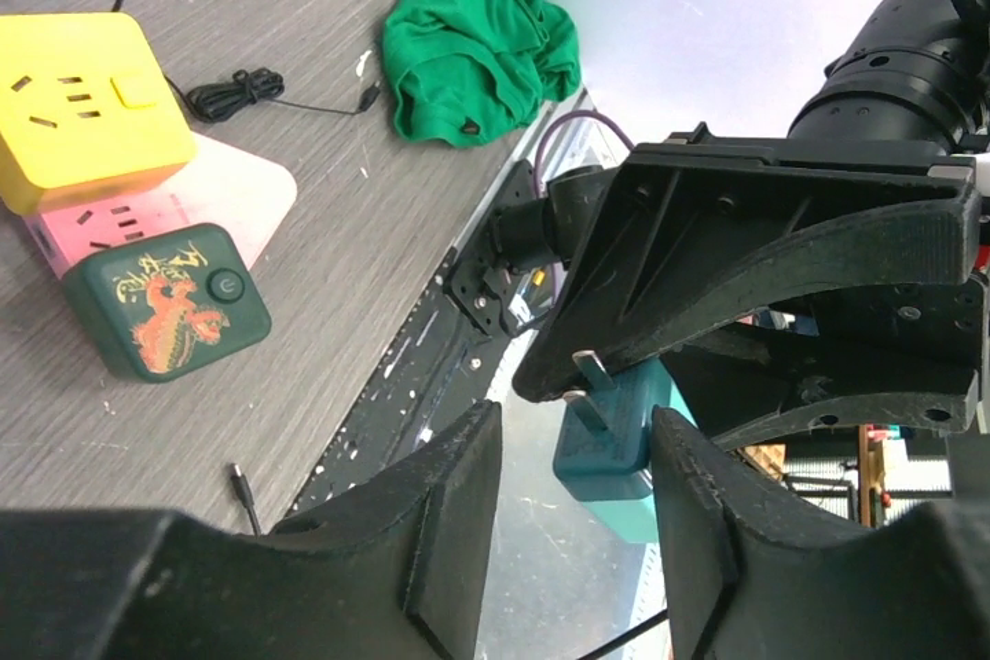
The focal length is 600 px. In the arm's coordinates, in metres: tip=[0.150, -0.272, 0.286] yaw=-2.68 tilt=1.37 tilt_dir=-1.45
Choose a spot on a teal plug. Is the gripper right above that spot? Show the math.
Teal plug: at (601, 453)
Where the gripper would land: (107, 460)
Offset right in the image ≈ 0.007 m
Offset up in the image ≈ -0.011 m
Image right, in the arm's axes = (cos(yaw), sin(yaw)) = (cos(-2.68), sin(-2.68)) = (-0.895, -0.445)
Image up, in the arm's axes = (-sin(yaw), cos(yaw)) = (0.445, -0.895)
Move = offset right × image right + offset up × image up = 0.007 × (-0.895, -0.445) + (-0.011) × (0.445, -0.895) = (-0.011, 0.007) m
Goal = tip + move = (0.150, -0.272) + (-0.011, 0.007) = (0.139, -0.265) m
Length of the move = √((-0.011)² + 0.007²) = 0.013 m
Lined up (within 0.02 m)? 0.013 < 0.02, so yes
